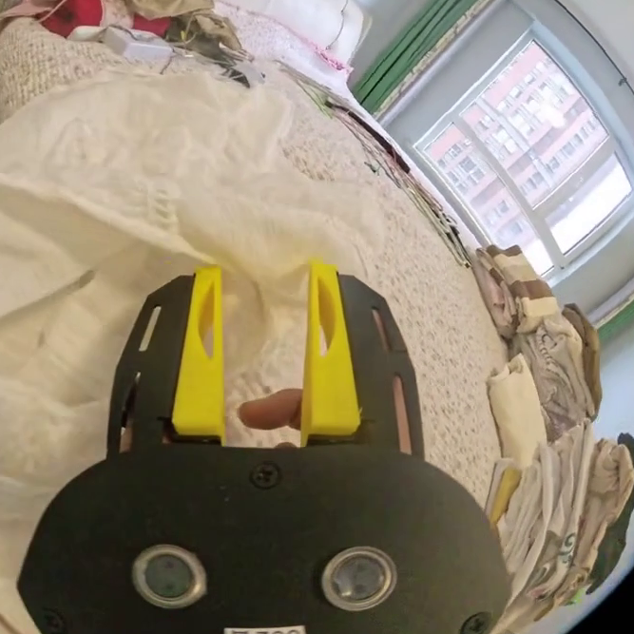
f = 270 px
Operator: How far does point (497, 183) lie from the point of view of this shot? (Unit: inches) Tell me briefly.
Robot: Along the camera's viewing axis, point (497, 183) is 93.1 inches out.
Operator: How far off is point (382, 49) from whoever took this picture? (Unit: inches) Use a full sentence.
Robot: The estimated depth of point (382, 49) from the camera is 70.7 inches.
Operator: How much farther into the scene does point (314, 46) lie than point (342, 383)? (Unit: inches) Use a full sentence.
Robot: Measured from the camera, point (314, 46) sits behind point (342, 383) by 42.1 inches.
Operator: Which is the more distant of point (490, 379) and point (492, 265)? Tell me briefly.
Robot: For point (490, 379) versus point (492, 265), the deeper object is point (492, 265).
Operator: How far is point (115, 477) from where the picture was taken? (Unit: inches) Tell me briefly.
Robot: The picture puts point (115, 477) at a depth of 1.6 inches.
